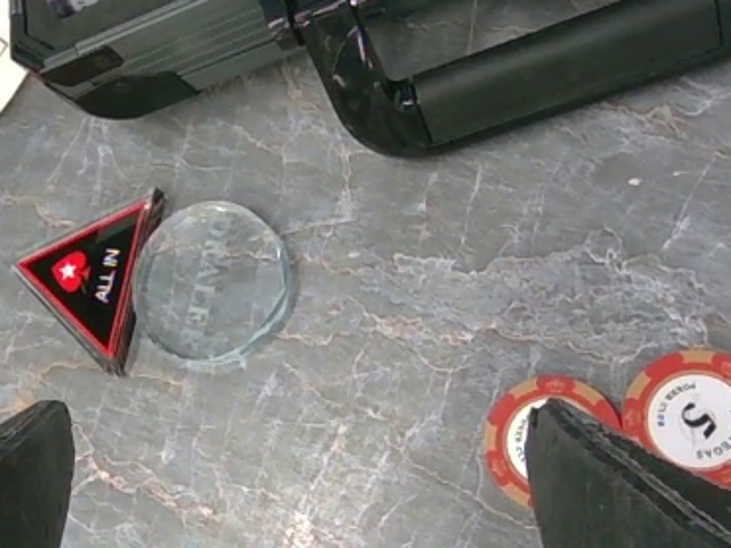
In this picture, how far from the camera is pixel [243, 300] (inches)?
11 in
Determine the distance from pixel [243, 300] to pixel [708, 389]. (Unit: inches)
6 in
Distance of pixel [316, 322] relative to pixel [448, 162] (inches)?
3 in
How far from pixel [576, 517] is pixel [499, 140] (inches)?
7 in
